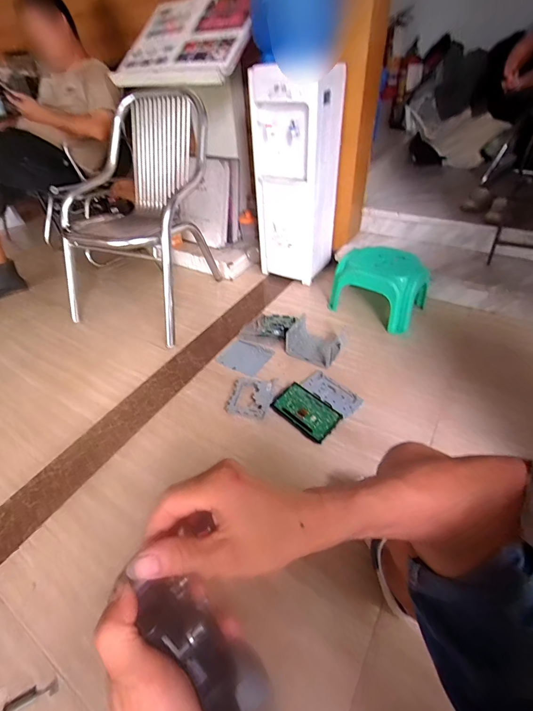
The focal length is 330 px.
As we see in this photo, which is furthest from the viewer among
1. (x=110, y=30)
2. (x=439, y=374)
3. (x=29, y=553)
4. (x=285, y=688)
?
(x=110, y=30)

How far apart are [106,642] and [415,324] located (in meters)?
1.274

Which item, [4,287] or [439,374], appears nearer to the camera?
[439,374]

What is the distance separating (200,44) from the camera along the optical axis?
112.6cm

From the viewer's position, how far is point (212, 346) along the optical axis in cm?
128.3

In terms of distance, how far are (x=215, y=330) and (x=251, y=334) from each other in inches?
6.06

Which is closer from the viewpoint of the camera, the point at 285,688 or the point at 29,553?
the point at 285,688

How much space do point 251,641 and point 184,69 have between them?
5.503 ft

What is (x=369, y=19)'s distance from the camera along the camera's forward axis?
971mm

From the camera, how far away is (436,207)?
1436mm

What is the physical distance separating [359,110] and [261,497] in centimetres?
136.6

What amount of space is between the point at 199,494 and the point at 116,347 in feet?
4.057

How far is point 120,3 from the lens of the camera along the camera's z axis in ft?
4.741

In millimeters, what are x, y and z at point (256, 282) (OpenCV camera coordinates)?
(-49, -350, 1582)

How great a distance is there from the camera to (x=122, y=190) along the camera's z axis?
2.191m

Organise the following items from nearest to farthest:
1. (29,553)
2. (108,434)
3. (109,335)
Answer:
(29,553) < (108,434) < (109,335)

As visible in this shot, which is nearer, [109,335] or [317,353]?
[317,353]

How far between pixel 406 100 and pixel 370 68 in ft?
2.670

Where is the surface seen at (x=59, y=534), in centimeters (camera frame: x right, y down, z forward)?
(-51.8, 44.9, 82.4)

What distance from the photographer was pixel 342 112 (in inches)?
44.78

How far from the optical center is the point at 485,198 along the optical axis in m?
1.187

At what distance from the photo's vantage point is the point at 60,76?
4.698ft

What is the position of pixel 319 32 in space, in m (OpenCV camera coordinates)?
(0.147, -0.885, 0.902)
